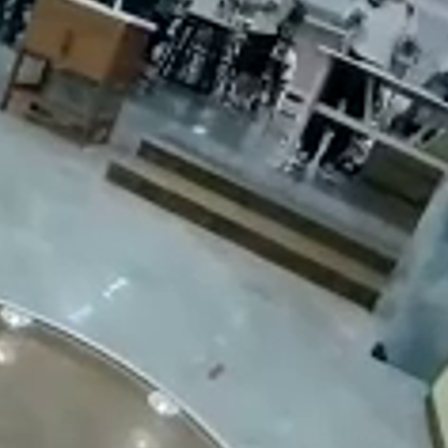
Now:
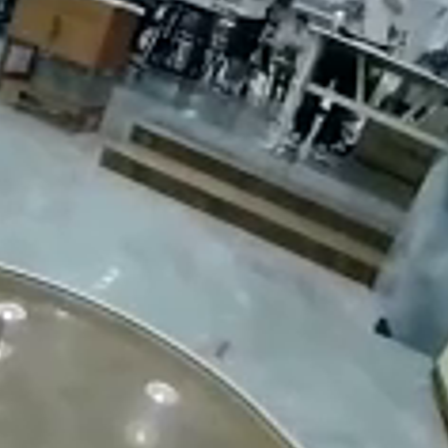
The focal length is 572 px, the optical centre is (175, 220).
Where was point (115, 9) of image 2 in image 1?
[127, 25]
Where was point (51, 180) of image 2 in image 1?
[56, 194]
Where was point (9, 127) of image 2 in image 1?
[18, 138]
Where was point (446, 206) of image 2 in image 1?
[445, 234]
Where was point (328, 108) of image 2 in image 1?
[336, 128]
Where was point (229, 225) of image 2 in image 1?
[232, 244]
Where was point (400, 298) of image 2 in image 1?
[398, 323]
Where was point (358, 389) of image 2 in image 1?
[351, 414]
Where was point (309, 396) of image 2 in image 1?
[299, 421]
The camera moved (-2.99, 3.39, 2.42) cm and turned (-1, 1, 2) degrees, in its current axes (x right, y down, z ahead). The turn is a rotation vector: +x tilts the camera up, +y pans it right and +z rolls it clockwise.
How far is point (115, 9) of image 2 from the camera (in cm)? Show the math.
Same point in image 1: (127, 25)
Lens distortion: too large to triangulate
Estimated depth ≈ 284.5 cm
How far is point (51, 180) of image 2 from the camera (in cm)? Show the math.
Same point in image 1: (56, 194)
Lens distortion: small
Corrected for the turn = (56, 194) rotated by (1, -1, -2) degrees = (44, 188)
Disparity in y = 188 − 180 = 8 px, too small to triangulate
Estimated depth ≈ 221.2 cm
